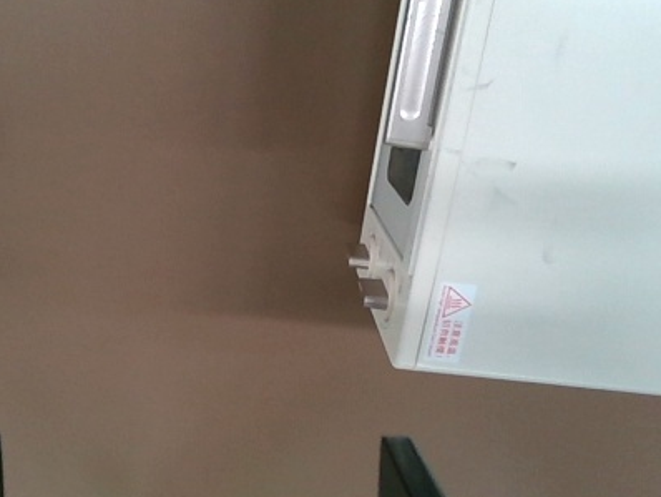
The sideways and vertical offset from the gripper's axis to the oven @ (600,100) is 209 mm right and 92 mm up.
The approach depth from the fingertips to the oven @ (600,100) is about 217 mm.
